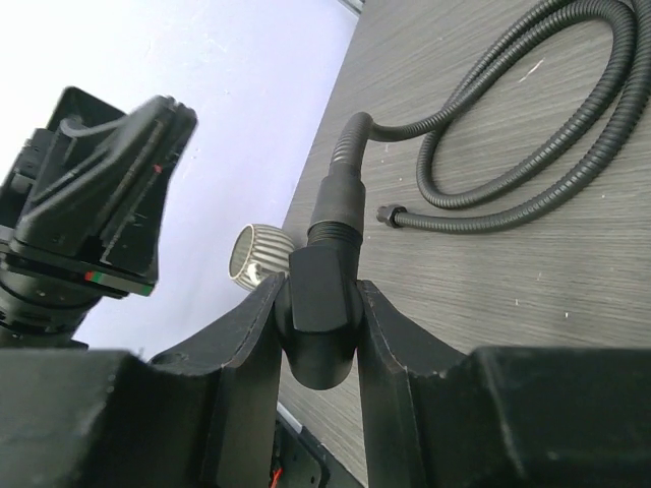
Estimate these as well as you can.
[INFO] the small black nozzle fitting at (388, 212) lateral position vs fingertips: 62 mm right
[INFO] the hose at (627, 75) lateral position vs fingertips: 195 mm right
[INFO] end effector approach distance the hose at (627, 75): 164 mm
